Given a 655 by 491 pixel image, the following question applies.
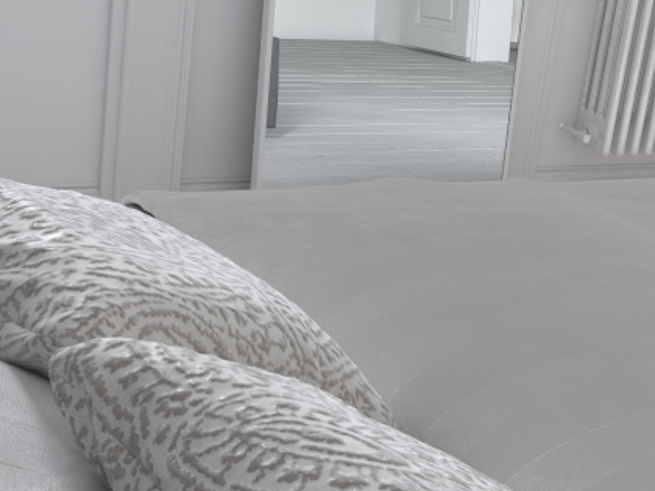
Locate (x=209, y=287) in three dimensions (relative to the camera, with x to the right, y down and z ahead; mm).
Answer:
(-81, 29, 973)

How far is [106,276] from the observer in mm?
886

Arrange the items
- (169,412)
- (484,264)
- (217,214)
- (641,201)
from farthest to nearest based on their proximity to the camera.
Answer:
(641,201) > (217,214) > (484,264) > (169,412)

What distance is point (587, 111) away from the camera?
3.54m

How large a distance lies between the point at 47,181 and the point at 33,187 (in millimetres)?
1922

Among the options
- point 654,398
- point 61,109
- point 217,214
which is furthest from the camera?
point 61,109

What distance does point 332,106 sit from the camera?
312 cm

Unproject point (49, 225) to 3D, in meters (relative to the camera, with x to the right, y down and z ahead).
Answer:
(-0.19, -0.01, 0.96)

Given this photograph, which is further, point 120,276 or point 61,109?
point 61,109

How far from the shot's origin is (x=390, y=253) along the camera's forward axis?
53.9 inches

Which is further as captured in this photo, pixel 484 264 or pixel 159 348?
pixel 484 264

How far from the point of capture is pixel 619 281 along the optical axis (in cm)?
132

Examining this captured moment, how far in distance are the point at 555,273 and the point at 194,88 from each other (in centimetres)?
186

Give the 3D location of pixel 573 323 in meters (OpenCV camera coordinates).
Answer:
(0.22, 0.07, 1.21)

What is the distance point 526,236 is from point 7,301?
0.70 m

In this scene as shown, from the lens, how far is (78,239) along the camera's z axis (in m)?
0.94

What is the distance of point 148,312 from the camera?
2.90 feet

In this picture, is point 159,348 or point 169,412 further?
point 159,348

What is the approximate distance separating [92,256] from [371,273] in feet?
1.48

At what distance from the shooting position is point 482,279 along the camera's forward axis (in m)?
1.30

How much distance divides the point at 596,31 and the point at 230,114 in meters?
1.00

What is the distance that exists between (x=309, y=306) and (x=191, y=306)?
0.36 m

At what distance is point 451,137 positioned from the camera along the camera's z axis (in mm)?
3282
